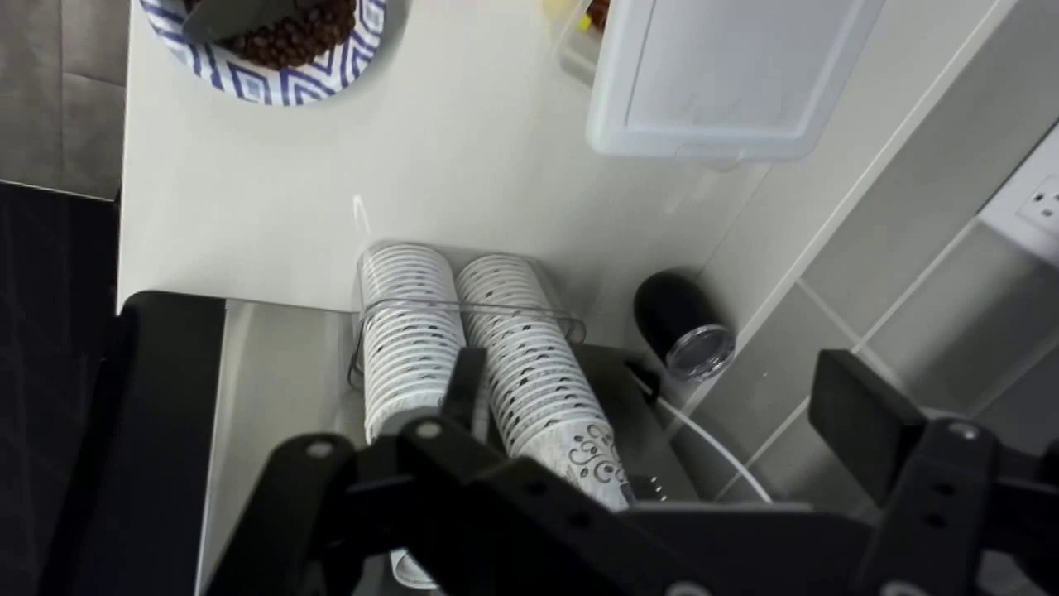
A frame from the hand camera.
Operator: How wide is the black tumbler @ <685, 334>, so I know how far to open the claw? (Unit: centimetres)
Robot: My estimate is 7.7 centimetres.
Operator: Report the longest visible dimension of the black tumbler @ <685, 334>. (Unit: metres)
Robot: 0.131 metres end to end.
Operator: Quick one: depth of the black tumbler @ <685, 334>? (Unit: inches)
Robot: The depth is 25.2 inches.
